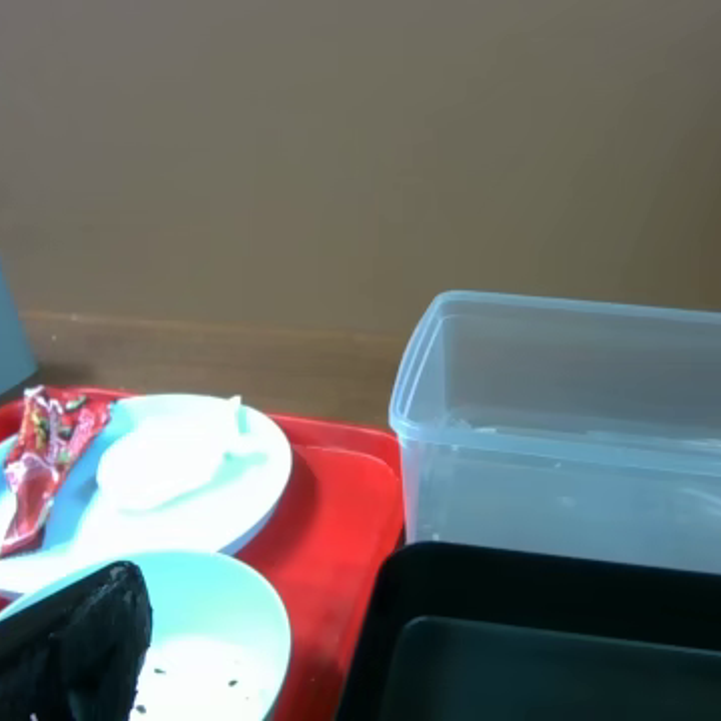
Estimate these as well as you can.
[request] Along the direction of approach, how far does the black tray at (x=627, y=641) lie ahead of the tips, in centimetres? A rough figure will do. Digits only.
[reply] 16
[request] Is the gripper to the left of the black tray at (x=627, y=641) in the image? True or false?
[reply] True
